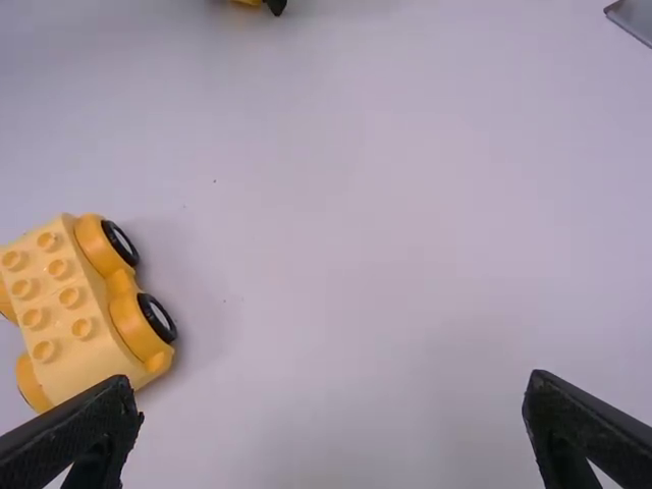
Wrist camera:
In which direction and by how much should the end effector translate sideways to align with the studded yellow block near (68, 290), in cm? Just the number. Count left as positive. 11.1
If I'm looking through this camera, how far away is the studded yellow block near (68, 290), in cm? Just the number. 16.9
